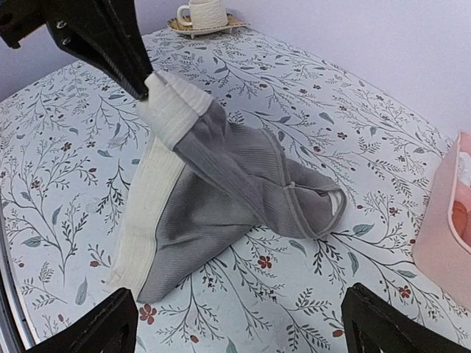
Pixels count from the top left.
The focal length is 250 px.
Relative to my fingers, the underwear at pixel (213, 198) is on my left.
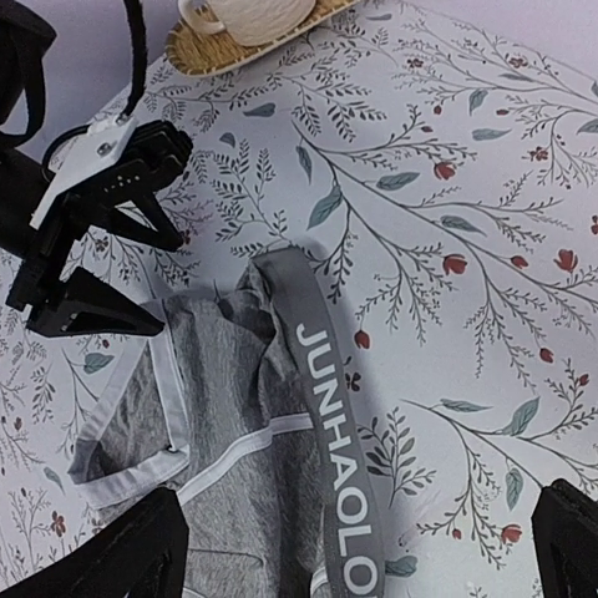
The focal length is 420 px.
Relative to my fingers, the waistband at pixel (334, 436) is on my left.
